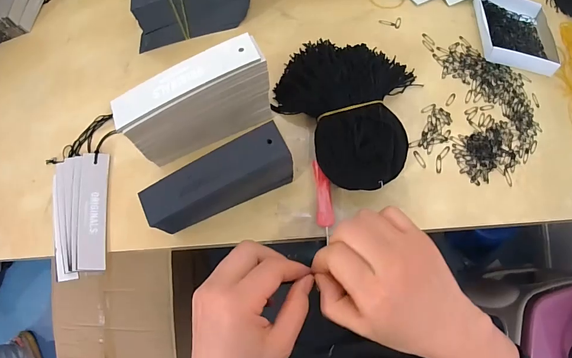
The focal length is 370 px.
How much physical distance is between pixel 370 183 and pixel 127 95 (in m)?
0.21

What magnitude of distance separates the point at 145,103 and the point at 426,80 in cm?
27.7

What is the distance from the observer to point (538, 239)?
2.959 feet

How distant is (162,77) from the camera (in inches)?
10.93

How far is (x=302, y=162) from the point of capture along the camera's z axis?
1.134 feet

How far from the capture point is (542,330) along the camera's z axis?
0.50 meters

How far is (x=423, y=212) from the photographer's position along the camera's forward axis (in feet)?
1.05

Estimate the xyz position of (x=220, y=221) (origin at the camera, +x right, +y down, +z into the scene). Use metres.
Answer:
(-0.062, 0.039, 0.335)

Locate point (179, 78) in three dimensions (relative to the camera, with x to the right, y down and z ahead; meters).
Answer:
(-0.083, -0.082, 0.274)

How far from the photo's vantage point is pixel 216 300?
223mm

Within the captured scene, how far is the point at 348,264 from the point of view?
0.764 feet

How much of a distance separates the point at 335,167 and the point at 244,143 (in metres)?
0.08

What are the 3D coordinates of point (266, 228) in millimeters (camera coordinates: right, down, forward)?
(-17, 45, 329)

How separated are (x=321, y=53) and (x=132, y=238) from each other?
0.26 meters

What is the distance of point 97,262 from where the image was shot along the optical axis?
329mm

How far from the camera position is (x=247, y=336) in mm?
219
